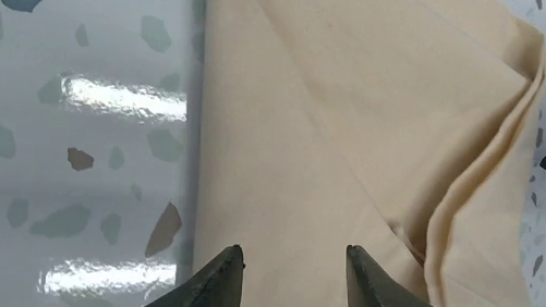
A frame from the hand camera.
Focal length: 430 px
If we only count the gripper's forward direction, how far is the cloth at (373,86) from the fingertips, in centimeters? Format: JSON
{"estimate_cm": 13.1}
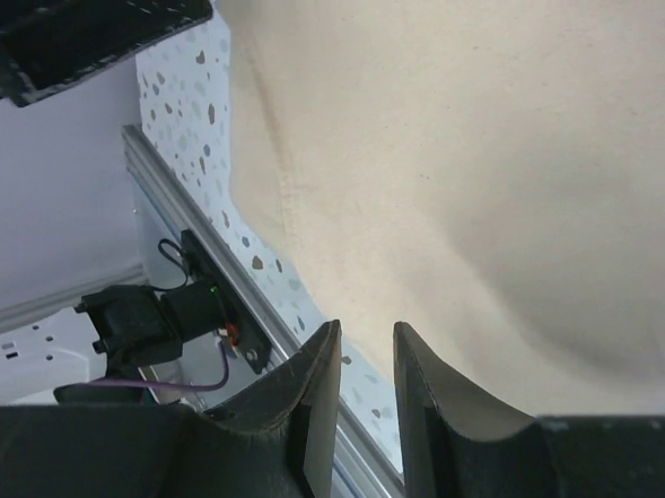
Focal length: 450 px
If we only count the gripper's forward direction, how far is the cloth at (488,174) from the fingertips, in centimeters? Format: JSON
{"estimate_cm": 4.7}
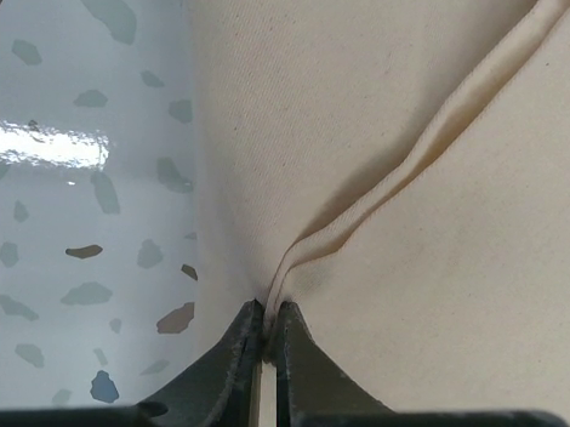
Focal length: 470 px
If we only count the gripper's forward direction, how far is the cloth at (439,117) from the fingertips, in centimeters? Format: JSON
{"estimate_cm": 7.9}
